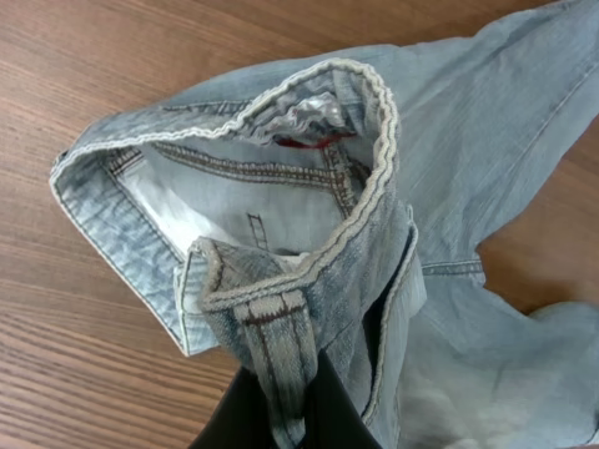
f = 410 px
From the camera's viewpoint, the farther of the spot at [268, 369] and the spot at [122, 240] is the spot at [122, 240].
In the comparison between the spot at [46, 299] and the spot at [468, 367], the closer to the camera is the spot at [46, 299].
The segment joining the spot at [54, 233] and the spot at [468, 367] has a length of 34.5 cm.
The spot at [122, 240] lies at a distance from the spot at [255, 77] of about 14.8 cm.
